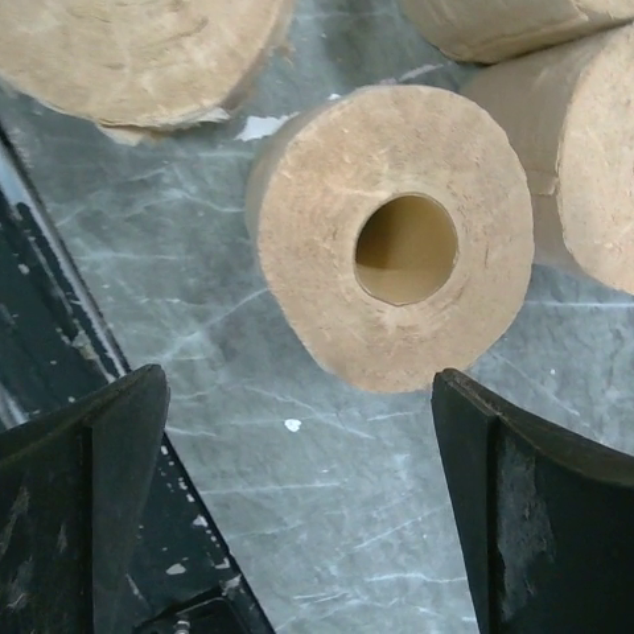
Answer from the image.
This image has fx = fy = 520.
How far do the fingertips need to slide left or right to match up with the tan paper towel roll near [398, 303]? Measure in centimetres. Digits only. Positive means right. 3.3
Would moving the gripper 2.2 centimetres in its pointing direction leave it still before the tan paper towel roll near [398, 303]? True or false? True
